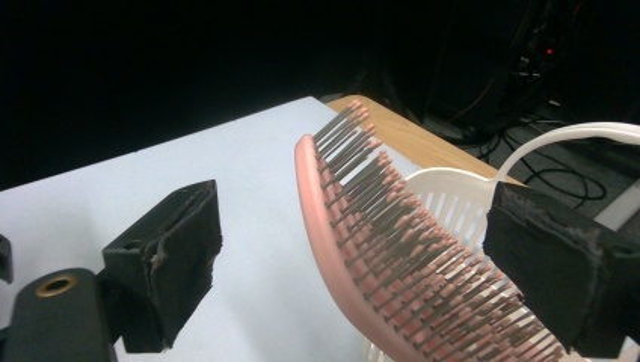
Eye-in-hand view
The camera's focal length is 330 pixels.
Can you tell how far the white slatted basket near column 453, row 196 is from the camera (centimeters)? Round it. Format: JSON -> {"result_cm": 20}
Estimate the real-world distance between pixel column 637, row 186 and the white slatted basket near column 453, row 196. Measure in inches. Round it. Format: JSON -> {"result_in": 62}
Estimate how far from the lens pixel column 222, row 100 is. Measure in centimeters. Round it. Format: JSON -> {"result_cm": 109}
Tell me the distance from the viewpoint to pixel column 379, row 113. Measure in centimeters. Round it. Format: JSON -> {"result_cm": 49}
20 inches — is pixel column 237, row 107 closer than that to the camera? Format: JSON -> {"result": false}
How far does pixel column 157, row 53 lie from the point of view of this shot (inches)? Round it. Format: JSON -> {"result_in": 35}
